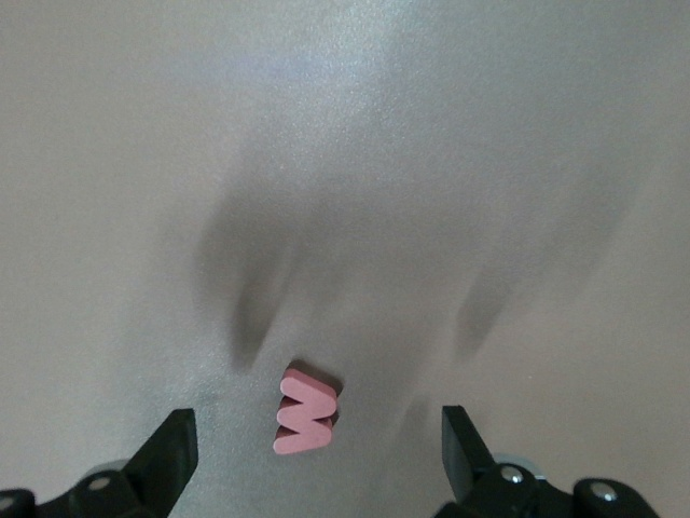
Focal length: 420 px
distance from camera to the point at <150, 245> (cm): 16.6
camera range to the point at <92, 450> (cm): 18.2
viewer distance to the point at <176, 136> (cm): 15.8
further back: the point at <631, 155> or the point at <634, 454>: point at <634, 454>
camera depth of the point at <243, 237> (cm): 16.6
